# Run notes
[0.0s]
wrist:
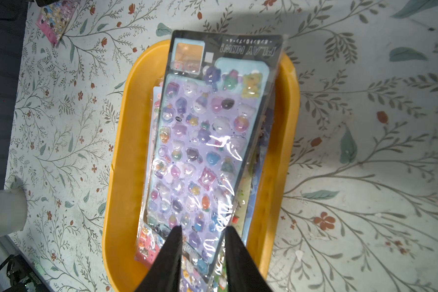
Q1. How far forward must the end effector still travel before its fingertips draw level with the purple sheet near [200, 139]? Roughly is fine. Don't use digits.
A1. Seven centimetres.

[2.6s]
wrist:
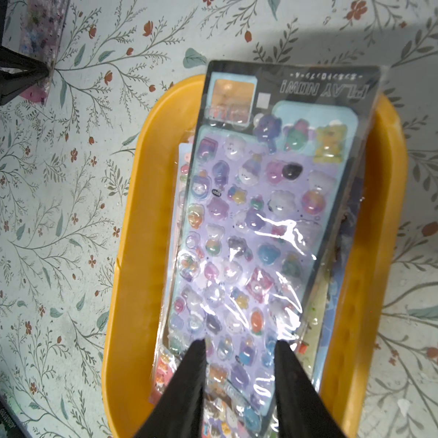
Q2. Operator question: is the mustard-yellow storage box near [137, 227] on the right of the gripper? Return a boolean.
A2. False

